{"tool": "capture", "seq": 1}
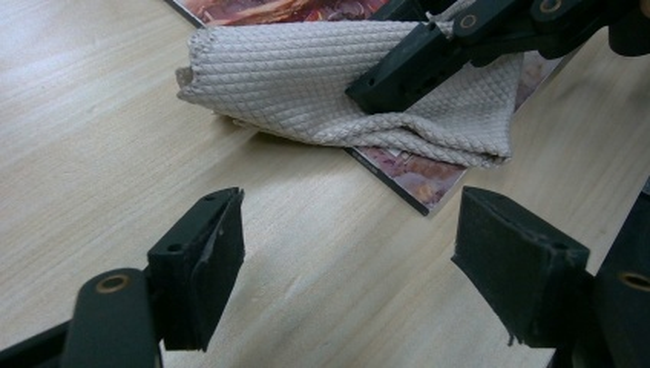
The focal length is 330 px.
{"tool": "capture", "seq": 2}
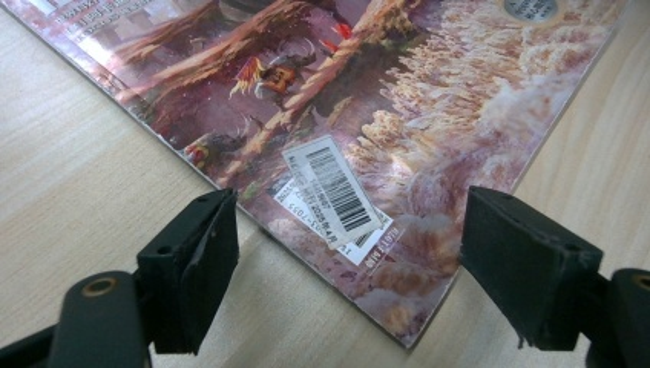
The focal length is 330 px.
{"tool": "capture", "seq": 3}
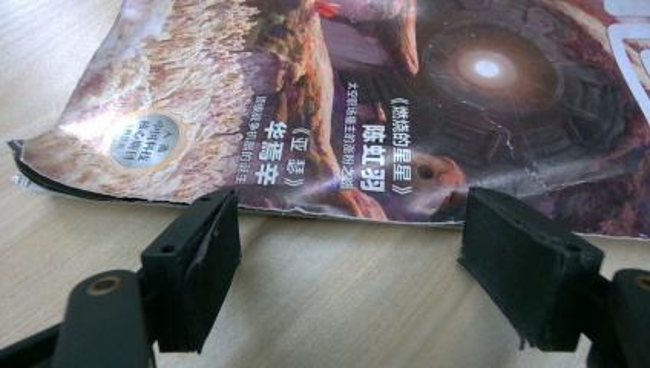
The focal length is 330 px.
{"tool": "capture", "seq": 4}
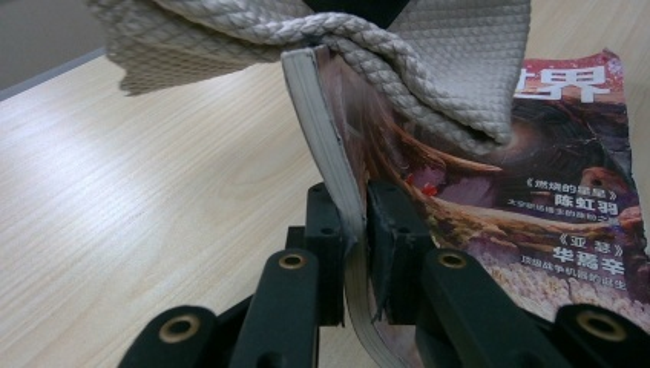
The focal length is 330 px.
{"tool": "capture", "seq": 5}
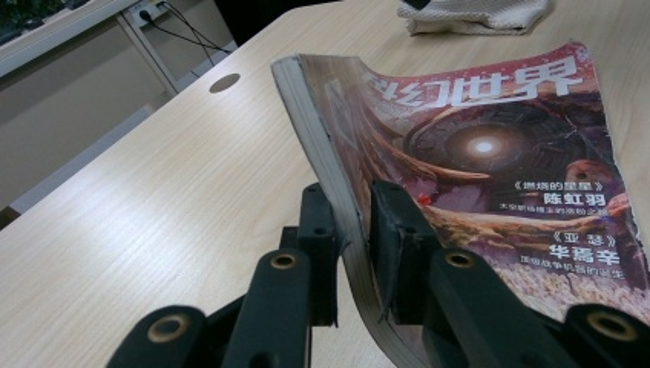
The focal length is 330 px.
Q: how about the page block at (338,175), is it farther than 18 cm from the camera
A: No
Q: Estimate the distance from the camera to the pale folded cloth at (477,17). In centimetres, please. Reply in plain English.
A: The pale folded cloth at (477,17) appears at a camera distance of 33.2 cm.
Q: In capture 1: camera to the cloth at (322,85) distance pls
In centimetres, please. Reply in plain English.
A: Relative to the camera, the cloth at (322,85) sits at a depth of 12.2 cm.
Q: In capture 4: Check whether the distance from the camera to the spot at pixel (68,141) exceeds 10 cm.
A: Yes
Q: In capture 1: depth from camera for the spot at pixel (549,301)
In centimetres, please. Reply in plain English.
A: The range from the camera to the spot at pixel (549,301) is 6.3 cm.
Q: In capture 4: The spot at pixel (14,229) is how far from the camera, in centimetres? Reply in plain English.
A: The spot at pixel (14,229) sits 22.0 cm from the camera.
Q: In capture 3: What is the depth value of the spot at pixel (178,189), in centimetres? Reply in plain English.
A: The image puts the spot at pixel (178,189) at a depth of 11.0 cm.
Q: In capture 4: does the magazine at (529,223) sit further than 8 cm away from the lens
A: Yes
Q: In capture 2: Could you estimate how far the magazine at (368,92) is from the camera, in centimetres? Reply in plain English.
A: The distance between the camera and the magazine at (368,92) comes out to 13.3 cm.
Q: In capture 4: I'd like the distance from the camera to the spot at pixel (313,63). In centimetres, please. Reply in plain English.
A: The z-distance from the camera to the spot at pixel (313,63) is 7.0 cm.
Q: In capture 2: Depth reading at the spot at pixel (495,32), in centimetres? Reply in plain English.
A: The spot at pixel (495,32) lies at roughly 15.0 cm from the camera.
